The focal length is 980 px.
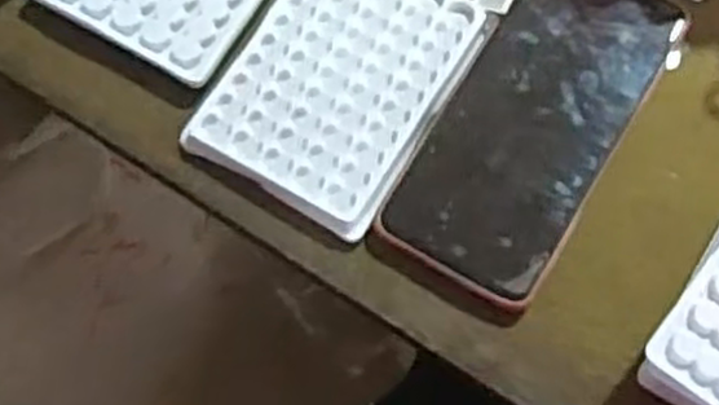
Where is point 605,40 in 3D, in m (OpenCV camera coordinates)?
(0.113, -0.074, 0.447)

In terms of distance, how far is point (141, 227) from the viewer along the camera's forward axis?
119.9 centimetres

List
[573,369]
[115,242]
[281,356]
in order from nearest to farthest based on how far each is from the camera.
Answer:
[573,369], [281,356], [115,242]

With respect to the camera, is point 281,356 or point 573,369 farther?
point 281,356

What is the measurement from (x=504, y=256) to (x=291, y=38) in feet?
0.462

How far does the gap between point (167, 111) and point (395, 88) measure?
103 mm

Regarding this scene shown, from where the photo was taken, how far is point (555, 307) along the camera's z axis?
0.421 metres

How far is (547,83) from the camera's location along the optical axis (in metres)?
0.437

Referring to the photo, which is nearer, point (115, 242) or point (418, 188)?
point (418, 188)

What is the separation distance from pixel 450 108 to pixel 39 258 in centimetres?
90.1

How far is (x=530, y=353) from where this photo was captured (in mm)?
416

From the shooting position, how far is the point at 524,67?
0.441 meters

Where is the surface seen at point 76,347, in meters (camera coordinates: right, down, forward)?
(-0.333, 0.173, 1.185)

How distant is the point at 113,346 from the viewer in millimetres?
1175

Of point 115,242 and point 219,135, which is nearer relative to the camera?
point 219,135

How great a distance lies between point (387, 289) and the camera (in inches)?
16.56

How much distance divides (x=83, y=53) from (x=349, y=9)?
0.122m

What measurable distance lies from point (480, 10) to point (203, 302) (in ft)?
2.477

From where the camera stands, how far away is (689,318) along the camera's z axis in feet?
1.262

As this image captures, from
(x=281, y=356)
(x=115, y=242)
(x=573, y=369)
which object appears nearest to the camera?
(x=573, y=369)

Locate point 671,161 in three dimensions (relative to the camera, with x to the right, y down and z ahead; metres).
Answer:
(0.142, -0.019, 0.437)

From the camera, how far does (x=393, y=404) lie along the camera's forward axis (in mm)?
537

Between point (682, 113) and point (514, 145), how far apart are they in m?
0.083
